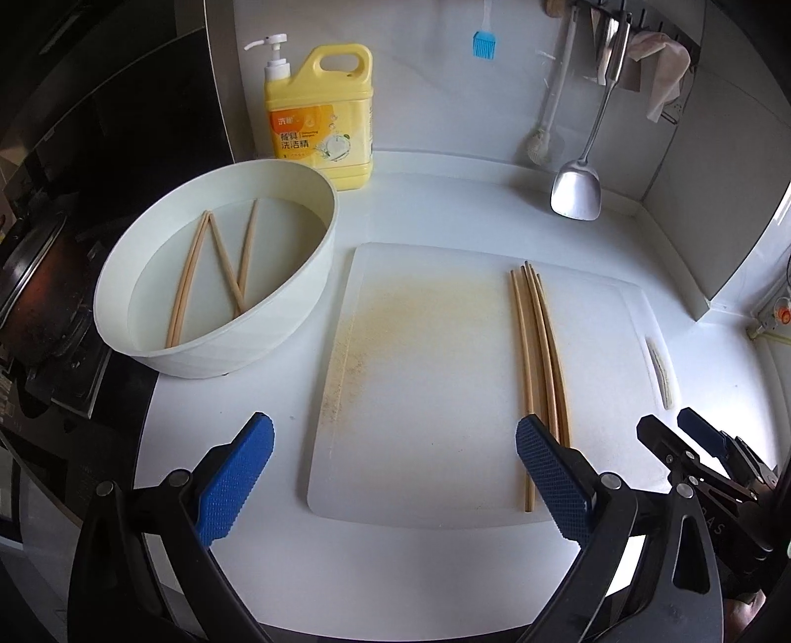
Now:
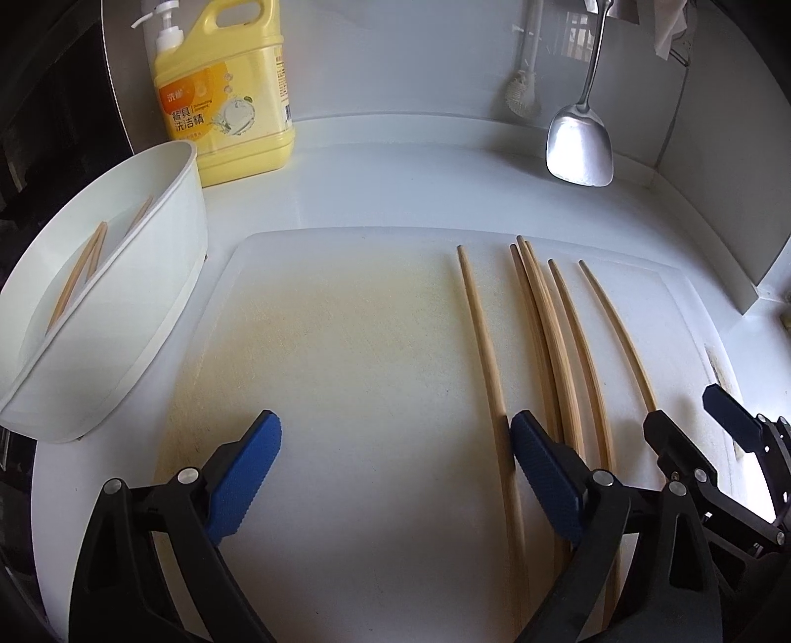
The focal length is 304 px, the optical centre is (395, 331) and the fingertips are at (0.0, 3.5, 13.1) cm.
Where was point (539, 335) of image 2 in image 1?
[534, 339]
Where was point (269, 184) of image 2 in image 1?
[357, 202]
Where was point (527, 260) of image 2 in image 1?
[530, 280]
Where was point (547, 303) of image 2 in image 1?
[539, 313]
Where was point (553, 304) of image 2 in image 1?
[541, 314]
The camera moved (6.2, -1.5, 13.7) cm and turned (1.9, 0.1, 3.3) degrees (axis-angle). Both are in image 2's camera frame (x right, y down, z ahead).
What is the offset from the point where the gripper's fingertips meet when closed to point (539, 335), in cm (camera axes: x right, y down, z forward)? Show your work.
Match in image 1: (534, 339)
Lens distortion: too large to triangulate
Depth ~ 14.0 cm
Right of the camera ~ 7.1 cm
Down from the camera ~ 0.2 cm
From the fingertips = (right, down, depth) - fingertips = (7.1, 0.2, 14.0) - (0.0, 3.5, 13.1) = (7.1, -3.3, 0.9) cm
Between the fingers? no
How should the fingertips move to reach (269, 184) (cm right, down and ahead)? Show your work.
Match in image 1: (357, 202)
Lens distortion: too large to triangulate
Depth ~ 25.8 cm
Right of the camera ~ -12.6 cm
Down from the camera ~ -14.7 cm
From the fingertips = (right, down, depth) - fingertips = (-12.6, -14.7, 25.8) - (0.0, 3.5, 13.1) = (-12.6, -18.2, 12.7) cm
Between the fingers? no
